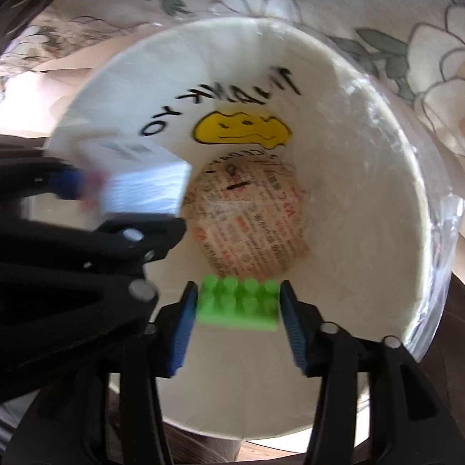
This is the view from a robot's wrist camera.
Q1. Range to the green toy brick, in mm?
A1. 98 mm

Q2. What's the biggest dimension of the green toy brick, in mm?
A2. 39 mm

